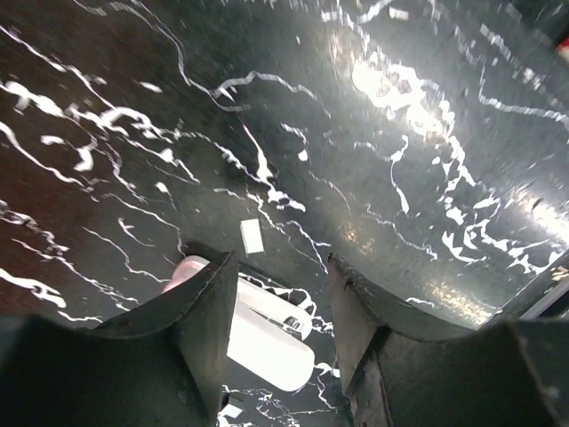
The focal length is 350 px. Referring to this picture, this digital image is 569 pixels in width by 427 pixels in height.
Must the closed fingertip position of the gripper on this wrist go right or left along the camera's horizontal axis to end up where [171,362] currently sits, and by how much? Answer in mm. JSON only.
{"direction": "left", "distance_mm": 20}

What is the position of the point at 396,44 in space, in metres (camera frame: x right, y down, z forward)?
(0.061, -0.095, 0.190)

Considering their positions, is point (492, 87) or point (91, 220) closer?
point (492, 87)

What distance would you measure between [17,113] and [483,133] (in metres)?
0.276

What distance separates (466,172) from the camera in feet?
0.721

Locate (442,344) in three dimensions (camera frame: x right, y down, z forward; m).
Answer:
(0.020, 0.016, 0.043)

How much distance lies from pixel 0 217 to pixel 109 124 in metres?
0.101

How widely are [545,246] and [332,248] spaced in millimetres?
152

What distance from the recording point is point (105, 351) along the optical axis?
4.5 centimetres

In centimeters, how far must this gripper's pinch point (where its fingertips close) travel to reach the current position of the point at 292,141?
8.8

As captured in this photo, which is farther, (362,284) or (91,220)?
(91,220)

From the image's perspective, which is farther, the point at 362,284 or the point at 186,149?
the point at 186,149

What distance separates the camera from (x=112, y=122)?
0.201 m

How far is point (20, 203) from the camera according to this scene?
0.219 meters

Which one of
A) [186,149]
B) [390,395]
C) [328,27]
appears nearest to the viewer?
[390,395]

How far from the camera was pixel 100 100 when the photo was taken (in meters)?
0.196

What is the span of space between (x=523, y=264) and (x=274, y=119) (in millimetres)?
206

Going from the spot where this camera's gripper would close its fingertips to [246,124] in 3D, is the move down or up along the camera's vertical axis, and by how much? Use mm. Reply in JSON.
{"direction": "up", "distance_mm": 74}

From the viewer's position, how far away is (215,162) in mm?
212

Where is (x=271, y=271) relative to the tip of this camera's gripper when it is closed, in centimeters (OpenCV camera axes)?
(-0.8, 1.9, 9.5)

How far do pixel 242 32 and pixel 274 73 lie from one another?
0.027 metres

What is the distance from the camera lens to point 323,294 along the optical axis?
0.254 meters

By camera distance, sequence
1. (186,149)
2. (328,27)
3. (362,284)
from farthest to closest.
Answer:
1. (186,149)
2. (328,27)
3. (362,284)

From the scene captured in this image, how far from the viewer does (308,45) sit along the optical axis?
0.618 ft

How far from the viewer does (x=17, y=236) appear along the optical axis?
22.8 cm

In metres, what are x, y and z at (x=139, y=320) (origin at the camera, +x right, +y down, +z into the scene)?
(-0.032, 0.023, 0.075)
